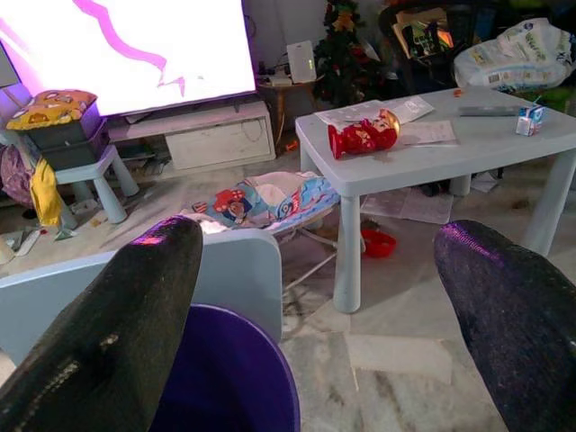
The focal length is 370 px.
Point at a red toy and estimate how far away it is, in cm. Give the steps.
Pixel: (364, 137)
Edges: (330, 140), (398, 126)
Span in the image = √((398 - 330)² + (140 - 126)²) = 69 px
Actual span ≈ 17.9 cm
Depth = focal length · actual span / span in the image = 370 · 17.9 / 69 = 96.0 cm
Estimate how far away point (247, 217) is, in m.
1.355
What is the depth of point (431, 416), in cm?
84.6
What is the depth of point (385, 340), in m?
1.016
